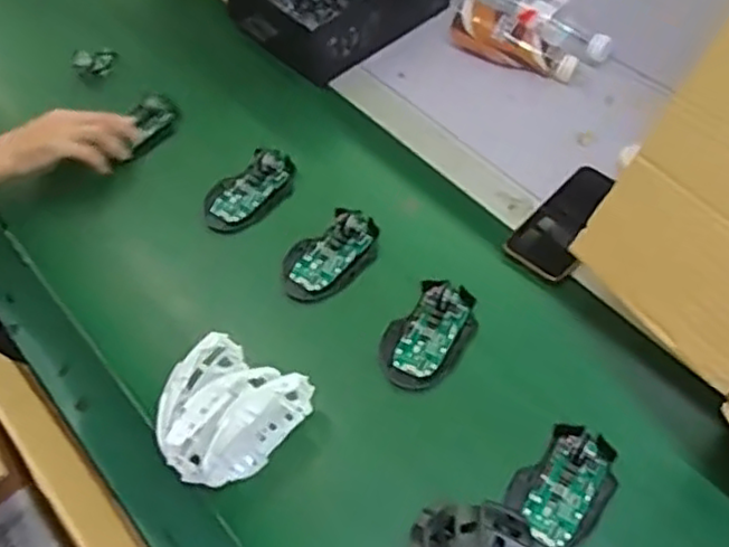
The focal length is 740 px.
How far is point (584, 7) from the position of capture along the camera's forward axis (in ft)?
3.12

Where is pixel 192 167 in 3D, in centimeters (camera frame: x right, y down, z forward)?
(-19.9, -12.4, 89.7)

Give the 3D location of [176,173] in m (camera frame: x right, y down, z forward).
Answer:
(-0.217, -0.116, 0.892)

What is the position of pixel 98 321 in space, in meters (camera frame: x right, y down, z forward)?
(-0.279, 0.051, 0.822)

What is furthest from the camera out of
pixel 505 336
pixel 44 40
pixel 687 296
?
pixel 44 40

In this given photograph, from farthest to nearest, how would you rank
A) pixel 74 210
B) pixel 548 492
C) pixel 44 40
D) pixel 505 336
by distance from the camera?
pixel 44 40 > pixel 74 210 > pixel 505 336 > pixel 548 492

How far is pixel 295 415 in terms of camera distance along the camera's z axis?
0.67m

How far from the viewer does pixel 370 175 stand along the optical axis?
86.8cm

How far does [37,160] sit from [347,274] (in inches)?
14.23

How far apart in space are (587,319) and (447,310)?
0.14 metres

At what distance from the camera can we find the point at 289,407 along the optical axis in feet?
2.19

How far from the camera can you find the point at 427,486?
748 mm

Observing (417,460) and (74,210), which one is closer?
(417,460)

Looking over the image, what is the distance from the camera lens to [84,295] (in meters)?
0.83

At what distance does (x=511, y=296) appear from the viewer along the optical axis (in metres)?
0.76

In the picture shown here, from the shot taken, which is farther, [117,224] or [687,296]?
[117,224]

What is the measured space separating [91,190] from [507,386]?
1.661 ft

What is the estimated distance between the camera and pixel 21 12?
120.9 centimetres

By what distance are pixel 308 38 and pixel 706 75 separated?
49.7cm

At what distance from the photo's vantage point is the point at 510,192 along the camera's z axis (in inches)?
31.44

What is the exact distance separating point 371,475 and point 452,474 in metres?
0.09

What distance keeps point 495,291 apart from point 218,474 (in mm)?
326

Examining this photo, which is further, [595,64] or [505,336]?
[595,64]
